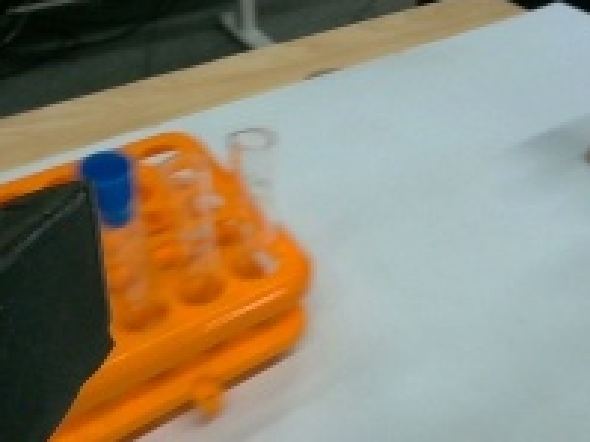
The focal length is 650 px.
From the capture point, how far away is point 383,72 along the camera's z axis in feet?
1.553

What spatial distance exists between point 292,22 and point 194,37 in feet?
1.002

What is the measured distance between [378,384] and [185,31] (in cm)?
185.2

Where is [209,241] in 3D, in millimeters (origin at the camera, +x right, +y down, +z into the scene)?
(-33, 8, 257)

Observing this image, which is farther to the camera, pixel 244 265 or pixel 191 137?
pixel 191 137

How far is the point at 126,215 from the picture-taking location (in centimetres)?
20.0

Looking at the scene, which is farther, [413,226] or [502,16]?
[502,16]

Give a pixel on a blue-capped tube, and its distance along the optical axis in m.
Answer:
(114, 188), 0.190 m

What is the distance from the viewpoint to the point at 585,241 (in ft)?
1.079

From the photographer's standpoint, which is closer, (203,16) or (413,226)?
(413,226)

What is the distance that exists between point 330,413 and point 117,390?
3.25 inches

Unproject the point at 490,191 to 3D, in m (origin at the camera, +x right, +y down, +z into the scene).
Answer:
(0.114, -0.017, 0.364)

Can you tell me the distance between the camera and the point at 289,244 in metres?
0.264

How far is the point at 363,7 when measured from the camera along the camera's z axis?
2.088 meters

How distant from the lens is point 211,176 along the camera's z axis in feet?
0.985

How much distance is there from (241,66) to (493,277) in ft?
0.978

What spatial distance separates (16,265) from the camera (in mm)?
73

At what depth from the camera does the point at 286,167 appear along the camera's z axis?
15.12 inches
